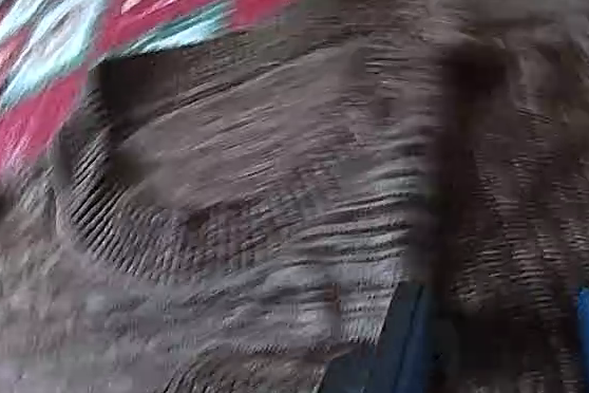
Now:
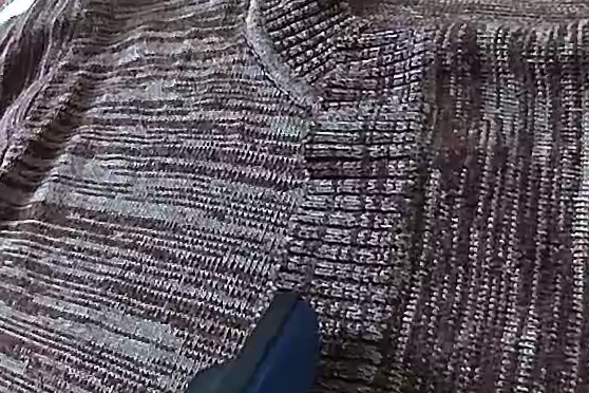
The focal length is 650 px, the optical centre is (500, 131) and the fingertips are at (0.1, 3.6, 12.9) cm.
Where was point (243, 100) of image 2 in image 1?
[70, 286]
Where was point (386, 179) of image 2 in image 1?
[167, 318]
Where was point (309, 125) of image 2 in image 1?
[114, 292]
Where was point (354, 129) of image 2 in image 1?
[142, 287]
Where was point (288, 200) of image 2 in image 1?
[112, 356]
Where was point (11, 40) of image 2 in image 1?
out of view
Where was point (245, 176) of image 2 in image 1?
[83, 347]
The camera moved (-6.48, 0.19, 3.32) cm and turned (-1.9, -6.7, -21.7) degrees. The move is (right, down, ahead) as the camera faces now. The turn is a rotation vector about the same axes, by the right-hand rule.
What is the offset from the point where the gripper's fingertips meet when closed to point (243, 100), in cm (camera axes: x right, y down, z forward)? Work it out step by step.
Same point in image 1: (70, 286)
Lens distortion: too large to triangulate
Estimated depth ≈ 17.1 cm
Right of the camera ≈ -7.2 cm
Down from the camera ≈ -0.9 cm
From the fingertips = (right, down, depth) - fingertips = (-7.2, -0.9, 17.1) - (0.1, 3.6, 12.9) = (-7.3, -4.5, 4.2) cm
Between the fingers? no
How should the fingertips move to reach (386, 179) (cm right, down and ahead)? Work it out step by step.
Same point in image 1: (167, 318)
Lens distortion: too large to triangulate
Estimated depth ≈ 14.5 cm
Right of the camera = (x - centre x) · depth / focal length = (386 - 500) · 14.5 / 650 = -2.5 cm
Down from the camera = (y - centre y) · depth / focal length = (179 - 131) · 14.5 / 650 = 1.1 cm
From the fingertips = (right, down, depth) - fingertips = (-2.5, 1.1, 14.5) - (0.1, 3.6, 12.9) = (-2.6, -2.5, 1.6) cm
Between the fingers? no
